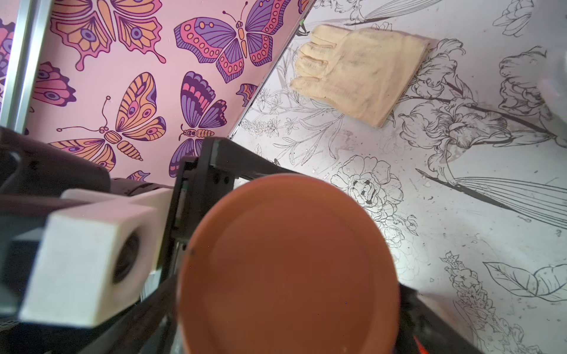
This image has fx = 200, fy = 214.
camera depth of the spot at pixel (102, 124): 0.469 m.
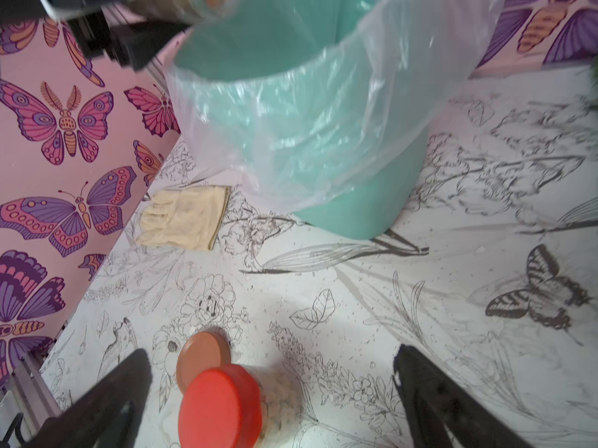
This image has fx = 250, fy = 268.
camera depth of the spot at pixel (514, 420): 0.244 m.
